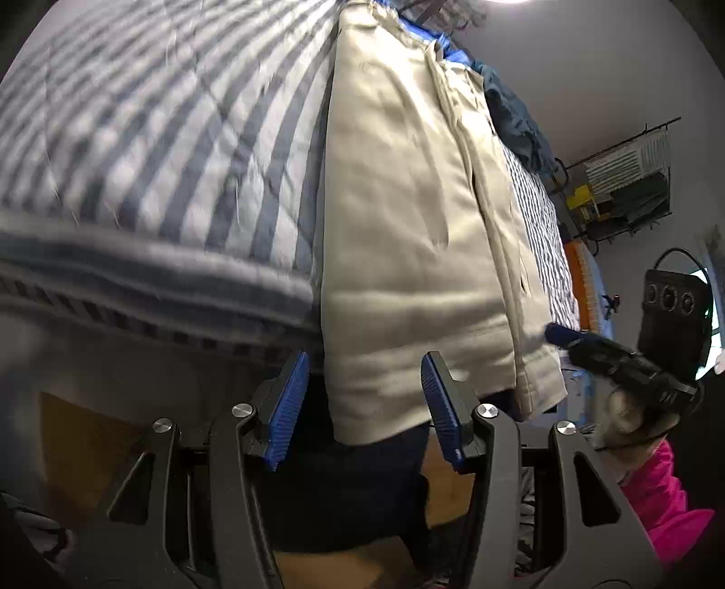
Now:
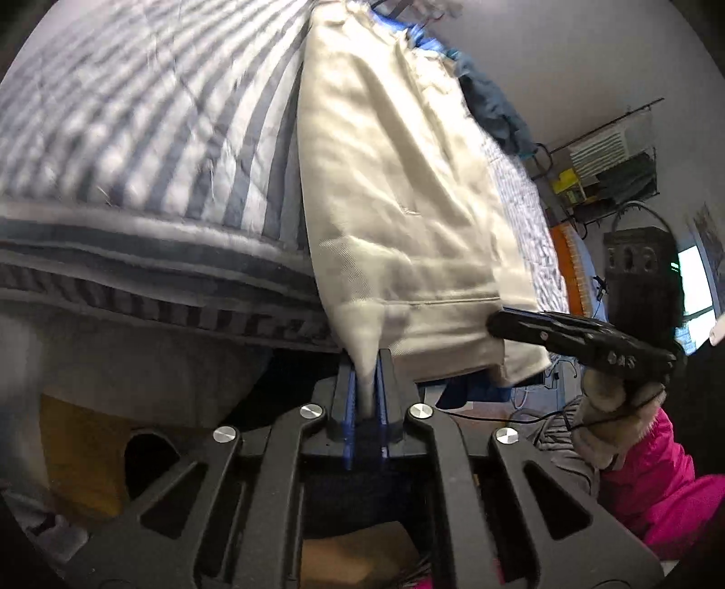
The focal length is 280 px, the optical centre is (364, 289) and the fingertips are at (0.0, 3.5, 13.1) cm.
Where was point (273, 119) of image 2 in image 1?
[303, 132]
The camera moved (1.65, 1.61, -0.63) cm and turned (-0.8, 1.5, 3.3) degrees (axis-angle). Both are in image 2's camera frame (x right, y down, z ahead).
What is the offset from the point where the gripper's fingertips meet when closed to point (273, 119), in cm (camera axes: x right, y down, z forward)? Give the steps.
In image 1: (303, 132)
Lens distortion: too large to triangulate
Estimated depth ~ 14.0 cm
Right of the camera ~ -5.5 cm
Down from the camera ~ -10.3 cm
From the fingertips = (right, down, depth) - fingertips = (-5.5, -10.3, 14.0) - (0.0, 3.5, 13.1) = (-5.5, -13.8, 0.9) cm
Would closing now pinch that exact spot? no
